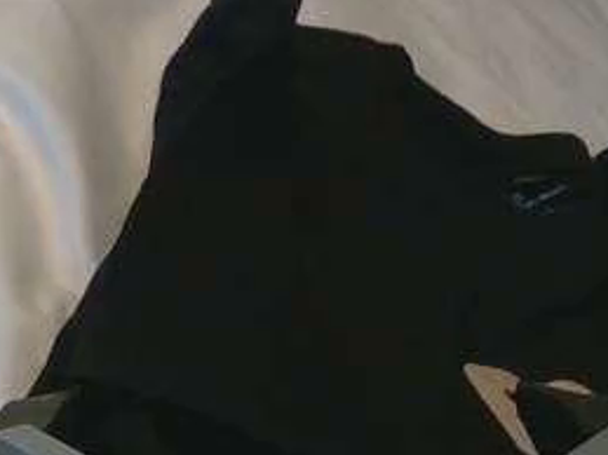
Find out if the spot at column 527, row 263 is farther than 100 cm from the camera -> no
